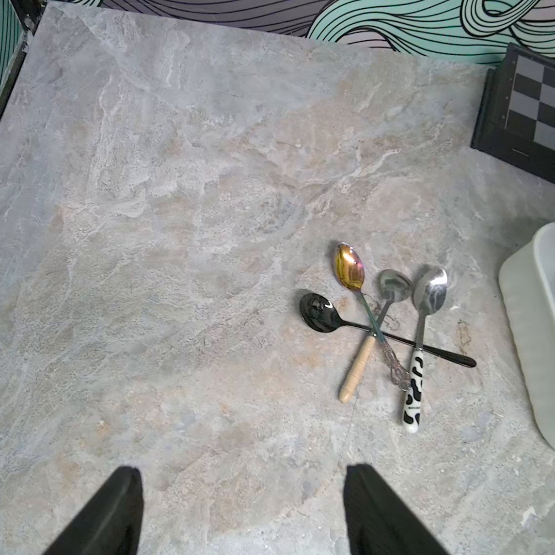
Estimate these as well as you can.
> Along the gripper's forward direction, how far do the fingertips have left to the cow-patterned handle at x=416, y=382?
The cow-patterned handle at x=416, y=382: 0.202m.
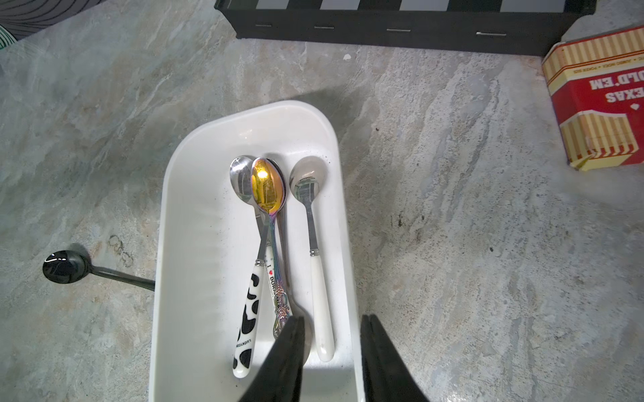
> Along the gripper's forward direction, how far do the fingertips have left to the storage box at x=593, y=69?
The storage box at x=593, y=69: 0.131m.
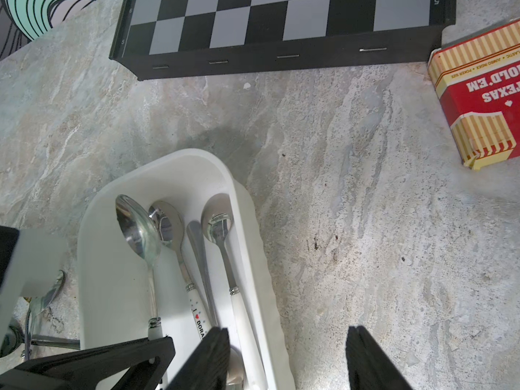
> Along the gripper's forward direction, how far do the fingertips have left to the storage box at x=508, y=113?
The storage box at x=508, y=113: 0.126m.
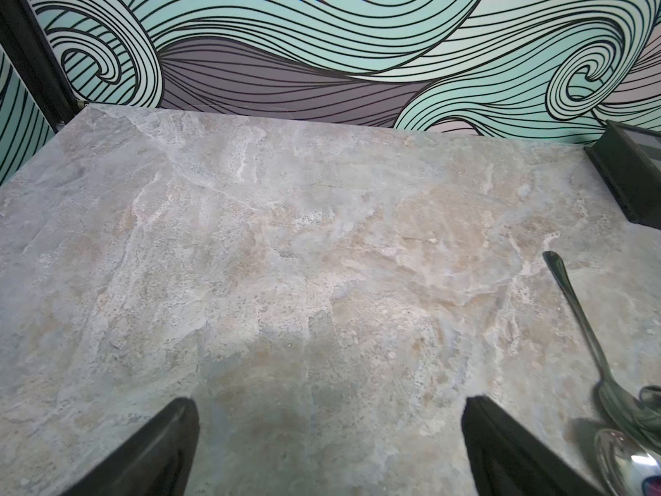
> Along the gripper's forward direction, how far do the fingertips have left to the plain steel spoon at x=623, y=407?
The plain steel spoon at x=623, y=407: 0.058m.
